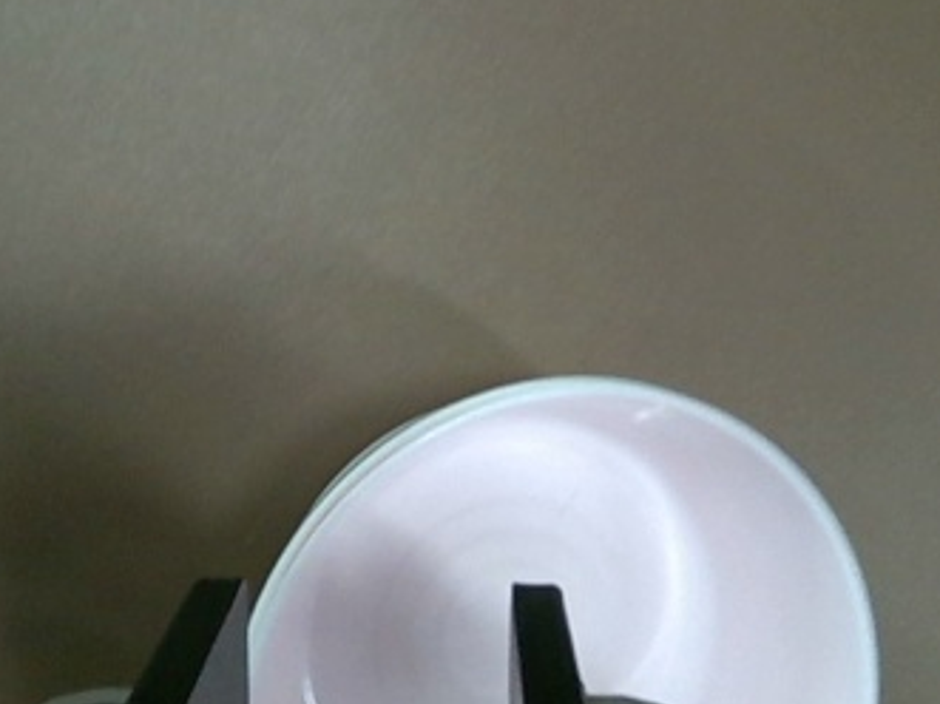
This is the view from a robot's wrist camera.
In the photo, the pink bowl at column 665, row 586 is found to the right of the gripper.
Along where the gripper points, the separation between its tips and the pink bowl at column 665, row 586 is 1.4 inches.
